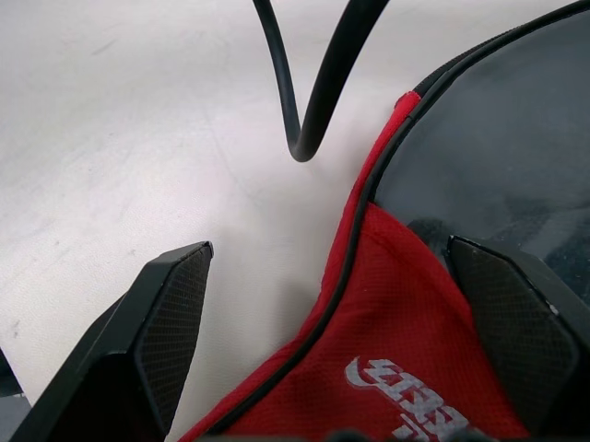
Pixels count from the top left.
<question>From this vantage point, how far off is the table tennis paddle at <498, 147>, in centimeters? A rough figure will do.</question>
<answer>I'd say 11 centimeters.</answer>
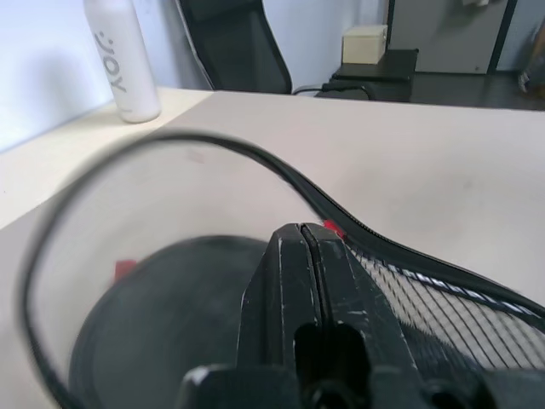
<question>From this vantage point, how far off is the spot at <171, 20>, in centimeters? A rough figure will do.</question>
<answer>I'd say 96 centimeters.</answer>
